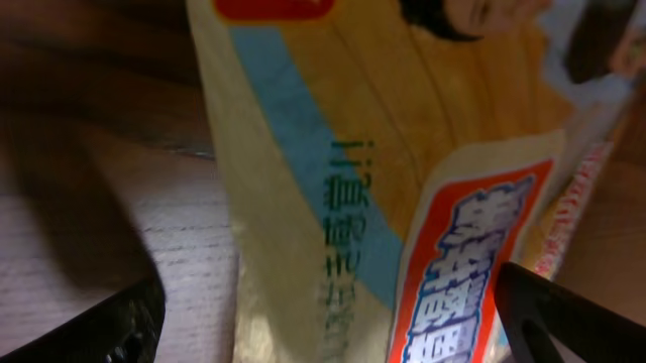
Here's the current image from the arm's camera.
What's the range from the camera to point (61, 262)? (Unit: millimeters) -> 87
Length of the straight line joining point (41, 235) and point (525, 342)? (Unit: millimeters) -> 126
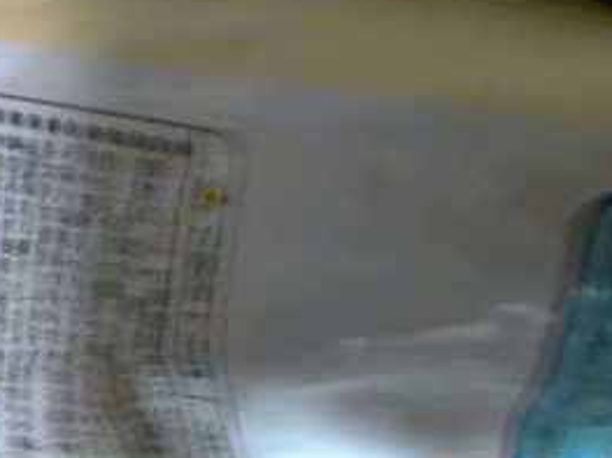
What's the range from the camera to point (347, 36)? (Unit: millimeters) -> 87
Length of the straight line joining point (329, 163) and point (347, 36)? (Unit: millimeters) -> 15
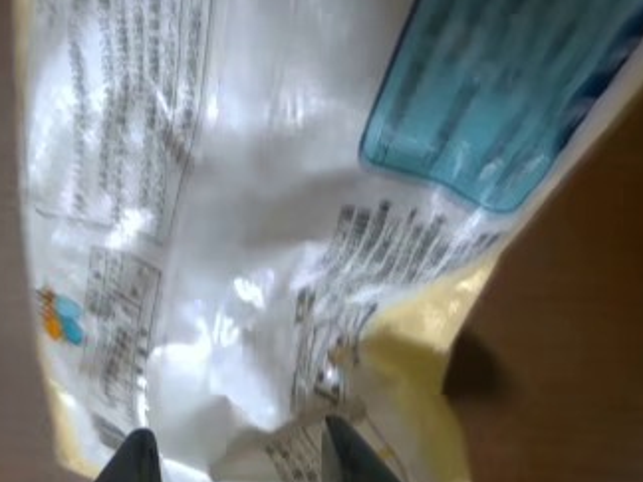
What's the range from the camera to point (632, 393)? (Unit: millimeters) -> 215
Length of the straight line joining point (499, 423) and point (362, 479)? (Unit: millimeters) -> 156
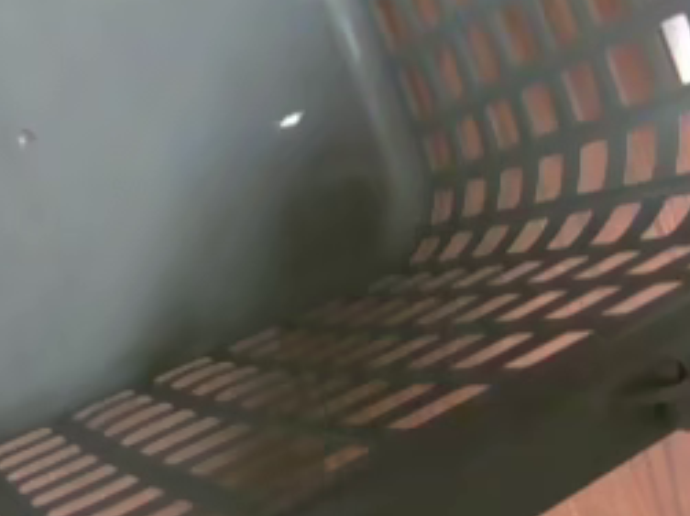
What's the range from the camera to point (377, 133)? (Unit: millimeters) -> 457
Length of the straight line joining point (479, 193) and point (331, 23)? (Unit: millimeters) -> 113
